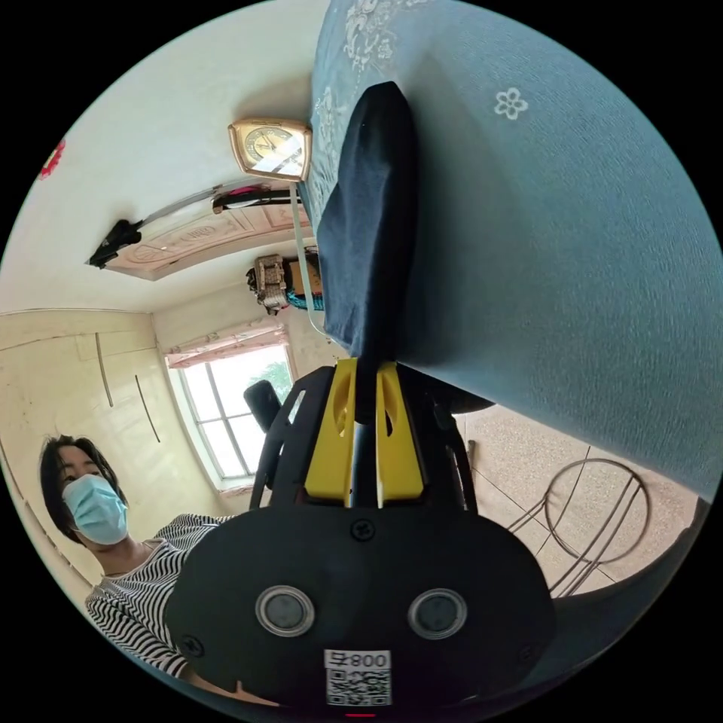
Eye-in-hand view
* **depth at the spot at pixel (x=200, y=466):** 3103 mm
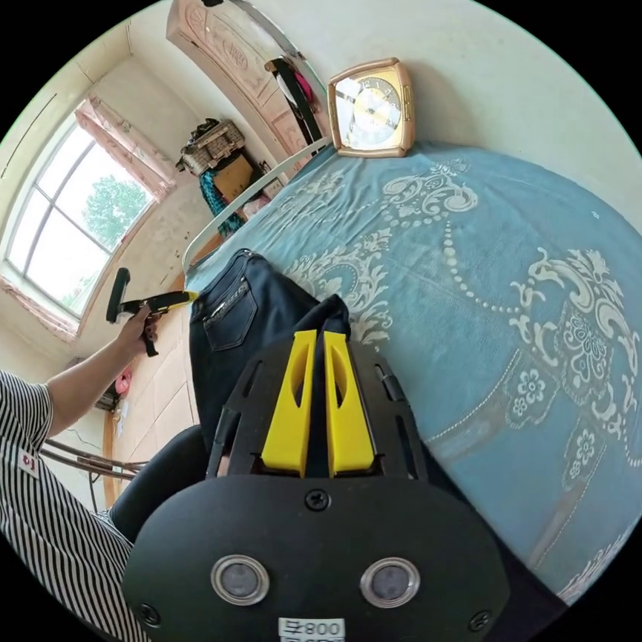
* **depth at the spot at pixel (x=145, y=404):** 1730 mm
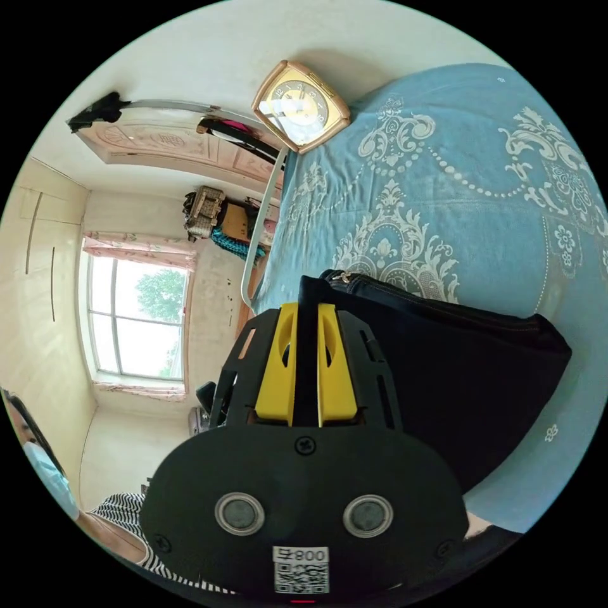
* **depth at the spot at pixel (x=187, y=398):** 2977 mm
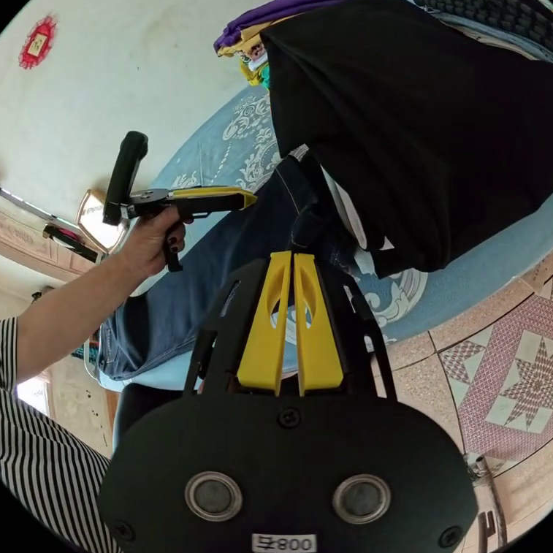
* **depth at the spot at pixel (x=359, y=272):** 223 mm
